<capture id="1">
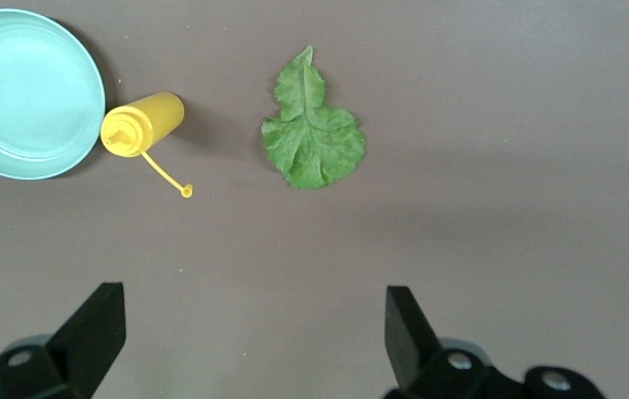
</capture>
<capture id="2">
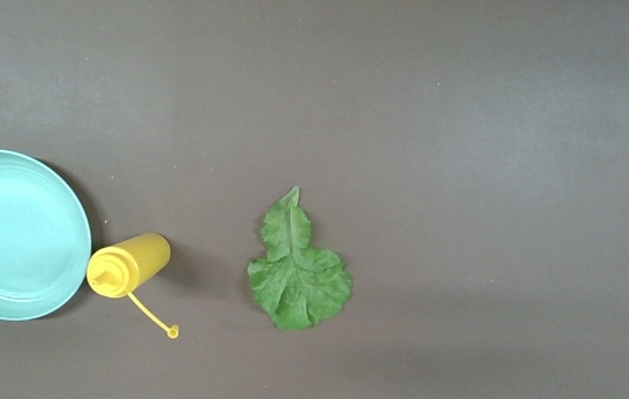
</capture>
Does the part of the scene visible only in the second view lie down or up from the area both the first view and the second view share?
up
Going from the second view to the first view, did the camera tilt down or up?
down
